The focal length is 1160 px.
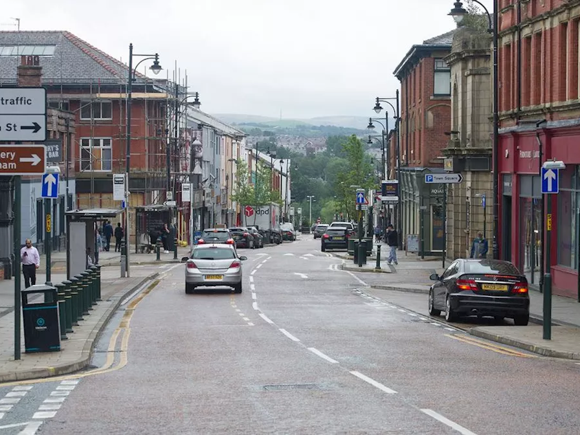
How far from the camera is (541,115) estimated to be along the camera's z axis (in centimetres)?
3576

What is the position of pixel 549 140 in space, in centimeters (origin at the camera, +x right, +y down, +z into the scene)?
(780, -232, 3473)

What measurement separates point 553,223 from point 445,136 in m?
30.9

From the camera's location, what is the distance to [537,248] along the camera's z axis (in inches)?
1484

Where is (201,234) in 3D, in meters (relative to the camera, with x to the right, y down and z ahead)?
(-4.96, 0.93, 64.85)

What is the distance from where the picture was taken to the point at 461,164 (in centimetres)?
5114

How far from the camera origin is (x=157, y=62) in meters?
52.4

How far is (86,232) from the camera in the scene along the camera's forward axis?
109ft

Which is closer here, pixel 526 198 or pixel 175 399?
pixel 175 399

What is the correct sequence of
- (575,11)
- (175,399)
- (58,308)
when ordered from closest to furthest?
1. (175,399)
2. (58,308)
3. (575,11)

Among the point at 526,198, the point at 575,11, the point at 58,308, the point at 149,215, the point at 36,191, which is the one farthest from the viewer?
the point at 149,215

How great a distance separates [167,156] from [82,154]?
6.66 metres

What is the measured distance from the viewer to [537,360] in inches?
727

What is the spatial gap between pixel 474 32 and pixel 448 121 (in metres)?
13.7

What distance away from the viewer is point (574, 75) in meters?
33.0

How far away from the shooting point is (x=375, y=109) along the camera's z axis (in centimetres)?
7384

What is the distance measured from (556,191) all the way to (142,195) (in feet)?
154

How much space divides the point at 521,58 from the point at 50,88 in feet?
134

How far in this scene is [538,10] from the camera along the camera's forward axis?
3645 centimetres

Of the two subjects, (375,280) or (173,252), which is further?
(173,252)

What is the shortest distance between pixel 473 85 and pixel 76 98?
96.5 feet

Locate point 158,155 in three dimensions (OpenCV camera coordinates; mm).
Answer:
(-8522, -3999, 74703)
